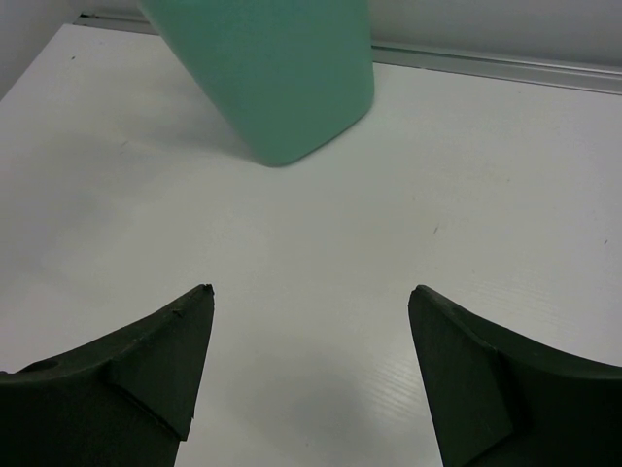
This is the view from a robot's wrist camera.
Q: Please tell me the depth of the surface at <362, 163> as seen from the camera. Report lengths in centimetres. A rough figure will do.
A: Its depth is about 46 centimetres.
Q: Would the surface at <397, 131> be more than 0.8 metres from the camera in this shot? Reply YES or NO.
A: NO
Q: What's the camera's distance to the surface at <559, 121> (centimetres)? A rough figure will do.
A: That's 42 centimetres.
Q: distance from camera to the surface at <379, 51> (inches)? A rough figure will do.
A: I'd estimate 22 inches.
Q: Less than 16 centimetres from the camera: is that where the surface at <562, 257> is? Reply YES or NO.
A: NO
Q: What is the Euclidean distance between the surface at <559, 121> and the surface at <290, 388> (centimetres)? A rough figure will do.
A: Roughly 41 centimetres in a straight line.
